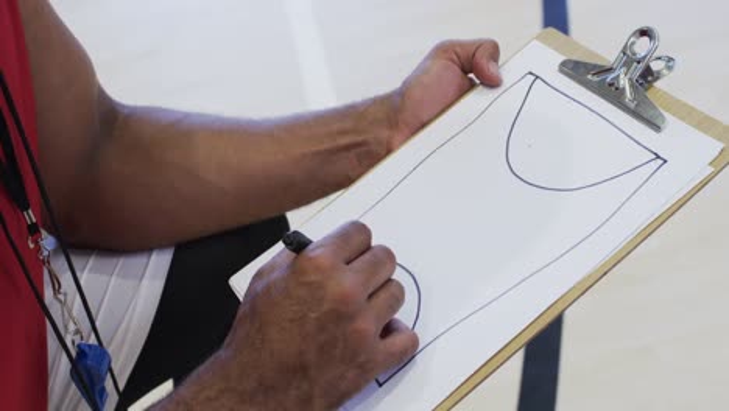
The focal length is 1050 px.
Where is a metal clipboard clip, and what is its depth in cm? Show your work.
Pixel: (626, 77)
Edge pixels: (559, 66), (667, 75)
Span in the image = sqrt((667 - 559)**2 + (75 - 66)**2) = 108 px
Physical span ~ 9.0 cm
Distance from the camera = focal length * physical span / span in the image = 1050 * 9.0 / 108 = 87.5 cm
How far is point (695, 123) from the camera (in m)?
0.856
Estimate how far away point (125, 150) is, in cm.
102.0
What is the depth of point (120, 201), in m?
1.019
